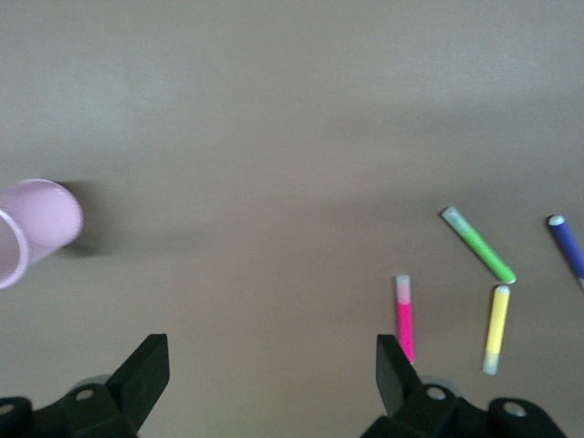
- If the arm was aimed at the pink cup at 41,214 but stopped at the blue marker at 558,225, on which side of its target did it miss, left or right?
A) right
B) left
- A)
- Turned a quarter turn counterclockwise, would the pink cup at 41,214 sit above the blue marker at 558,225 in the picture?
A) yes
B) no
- B)
